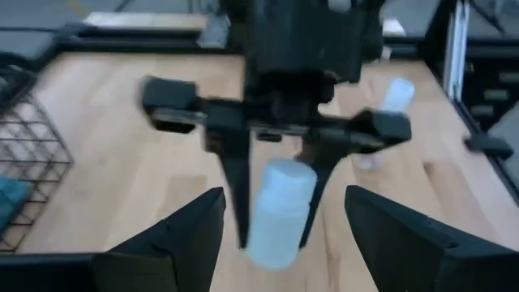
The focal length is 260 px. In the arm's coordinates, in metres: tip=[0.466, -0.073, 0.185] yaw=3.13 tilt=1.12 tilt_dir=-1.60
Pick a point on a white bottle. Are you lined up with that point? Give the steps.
White bottle: pixel (278, 210)
Where the gripper would land, going straight down: (276, 252)
Offset right in the picture ≈ 0.000 m
Offset up in the picture ≈ 0.014 m
Picture right, in the arm's axes = (cos(yaw), sin(yaw)) = (cos(3.13), sin(3.13)) = (-1.000, 0.012)
Picture up, in the arm's axes = (-sin(yaw), cos(yaw)) = (-0.012, -1.000)
Move = offset right * picture right + offset up * picture up = 0.000 * (-1.000, 0.012) + 0.014 * (-0.012, -1.000) = (0.000, -0.014) m
Goal = tip + move = (0.466, -0.073) + (0.000, -0.014) = (0.466, -0.087) m
Length of the move = sqrt(0.000^2 + (-0.014)^2) = 0.014 m
Lined up (within 0.02 m)? 0.014 < 0.02, so yes
